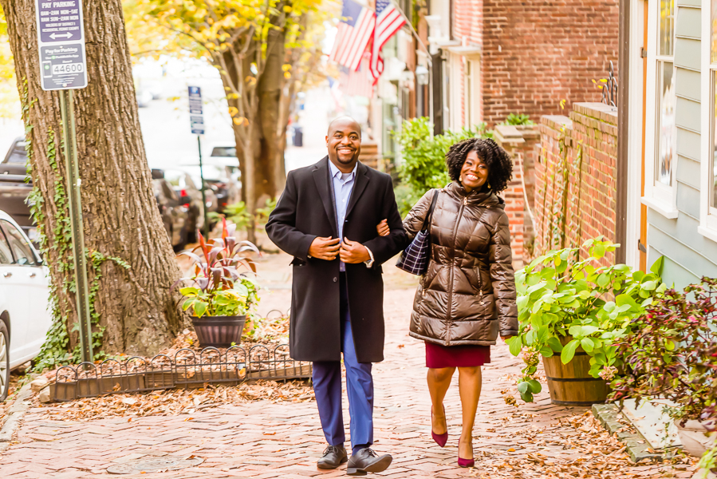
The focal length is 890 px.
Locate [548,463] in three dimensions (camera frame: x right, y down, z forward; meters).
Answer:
(1.09, 1.29, 5.13)

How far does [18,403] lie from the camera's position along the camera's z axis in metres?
6.84

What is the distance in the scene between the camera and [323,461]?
5.04 meters

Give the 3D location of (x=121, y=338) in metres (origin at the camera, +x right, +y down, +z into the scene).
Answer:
(-2.07, 0.87, 7.77)

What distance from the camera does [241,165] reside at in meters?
18.8

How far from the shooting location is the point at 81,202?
25.1 ft

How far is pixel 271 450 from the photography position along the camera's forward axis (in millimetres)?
5527

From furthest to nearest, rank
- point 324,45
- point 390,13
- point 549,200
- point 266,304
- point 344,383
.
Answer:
point 324,45
point 390,13
point 266,304
point 549,200
point 344,383

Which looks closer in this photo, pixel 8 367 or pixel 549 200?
pixel 8 367

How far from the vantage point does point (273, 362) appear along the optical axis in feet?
23.1

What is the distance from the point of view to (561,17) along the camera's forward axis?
14821 mm

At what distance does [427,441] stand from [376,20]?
14.8 metres

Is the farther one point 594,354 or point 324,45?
point 324,45

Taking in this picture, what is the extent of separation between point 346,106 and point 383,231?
2112 inches

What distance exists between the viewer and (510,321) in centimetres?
482

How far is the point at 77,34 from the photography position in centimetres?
693

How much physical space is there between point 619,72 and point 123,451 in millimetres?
5060

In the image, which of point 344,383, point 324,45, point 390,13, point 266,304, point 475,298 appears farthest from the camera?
point 324,45

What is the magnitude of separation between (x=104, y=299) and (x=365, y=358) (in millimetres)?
3611

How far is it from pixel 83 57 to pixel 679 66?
14.6 feet

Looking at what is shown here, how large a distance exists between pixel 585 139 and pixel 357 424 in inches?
191

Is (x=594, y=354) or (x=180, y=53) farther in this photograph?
(x=180, y=53)

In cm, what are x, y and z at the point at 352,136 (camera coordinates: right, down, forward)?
(-3, -56, 489)
